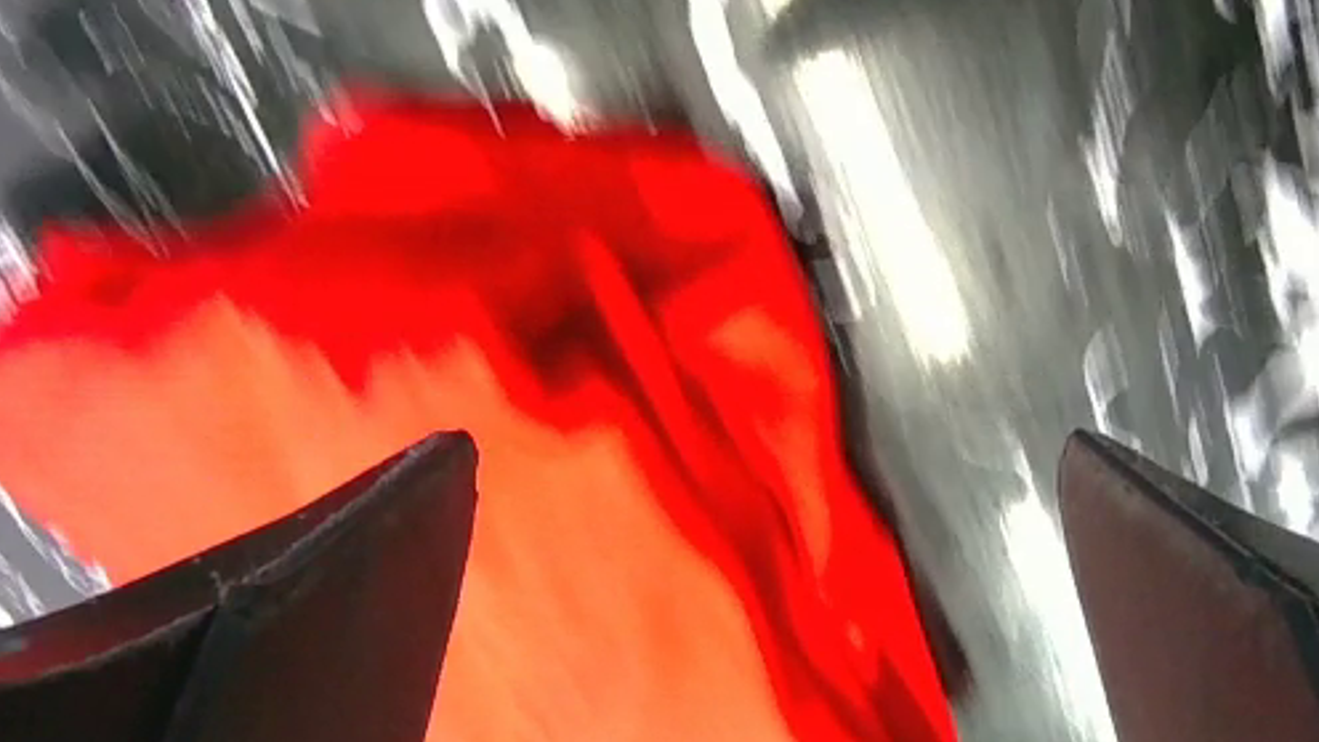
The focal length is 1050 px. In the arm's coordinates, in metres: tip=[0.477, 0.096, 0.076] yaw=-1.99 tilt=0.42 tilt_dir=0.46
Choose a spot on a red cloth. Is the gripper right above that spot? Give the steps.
Red cloth: at (687, 650)
Where the gripper would land: (877, 238)
Gap right in the picture ≈ -0.031 m
Gap up in the picture ≈ -0.094 m
Picture right, in the arm's axes = (cos(yaw), sin(yaw)) = (cos(-1.99), sin(-1.99)) = (-0.407, -0.913)
Picture up, in the arm's axes = (-sin(yaw), cos(yaw)) = (0.913, -0.407)
Move = gap right × picture right + gap up × picture up = -0.031 × (-0.407, -0.913) + (-0.094) × (0.913, -0.407) = (-0.073, 0.067) m
Goal = tip + move = (0.477, 0.096) + (-0.073, 0.067) = (0.404, 0.163) m
Distance to move = √((-0.073)² + 0.067²) = 0.099 m
Lined up (within 0.02 m)? 0.099 ≥ 0.02, so no
